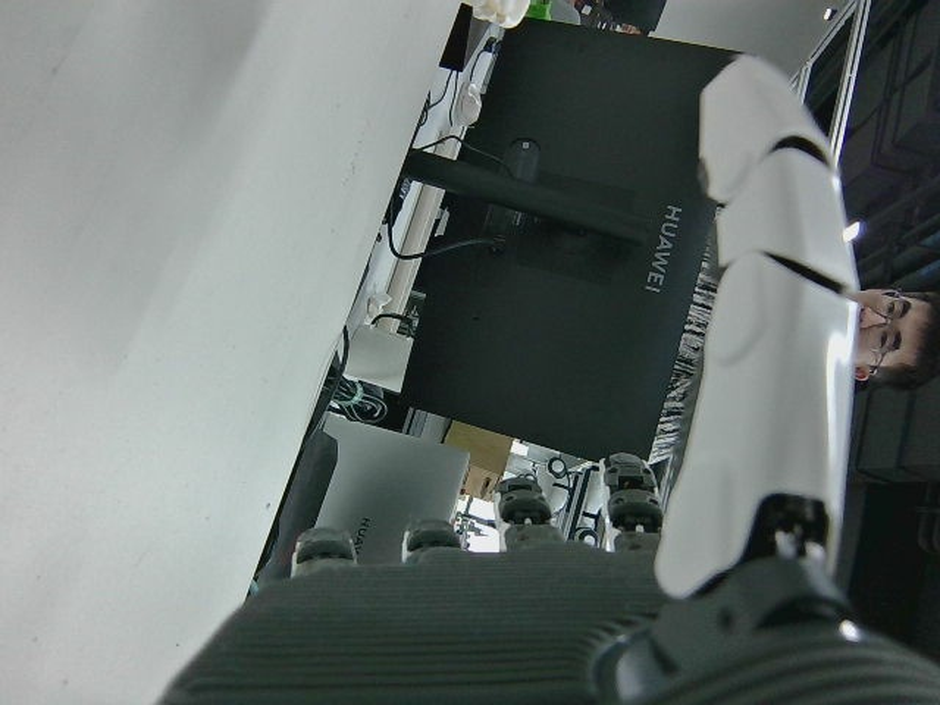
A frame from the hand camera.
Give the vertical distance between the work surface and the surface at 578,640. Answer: 17.9 centimetres
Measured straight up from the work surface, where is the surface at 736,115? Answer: 18.6 centimetres
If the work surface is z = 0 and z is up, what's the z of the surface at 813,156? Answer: 19.8 centimetres
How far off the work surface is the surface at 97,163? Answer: 0.0 centimetres
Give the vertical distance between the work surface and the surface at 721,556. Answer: 19.2 centimetres
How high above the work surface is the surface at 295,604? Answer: 14.2 centimetres
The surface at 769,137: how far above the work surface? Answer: 19.0 centimetres
